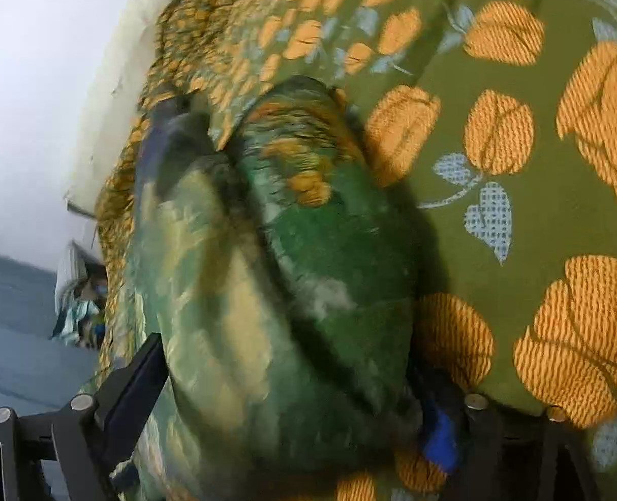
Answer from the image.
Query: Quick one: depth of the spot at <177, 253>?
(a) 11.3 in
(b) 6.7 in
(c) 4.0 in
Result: c
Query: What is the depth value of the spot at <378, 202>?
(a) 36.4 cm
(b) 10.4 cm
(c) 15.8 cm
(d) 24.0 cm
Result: b
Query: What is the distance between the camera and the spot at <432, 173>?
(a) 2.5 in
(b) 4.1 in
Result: b
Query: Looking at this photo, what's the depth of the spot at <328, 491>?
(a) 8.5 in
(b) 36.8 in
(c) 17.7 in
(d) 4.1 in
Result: d
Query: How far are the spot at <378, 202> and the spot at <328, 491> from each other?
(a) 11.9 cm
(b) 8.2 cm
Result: a
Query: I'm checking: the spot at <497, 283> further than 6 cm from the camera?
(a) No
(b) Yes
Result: b
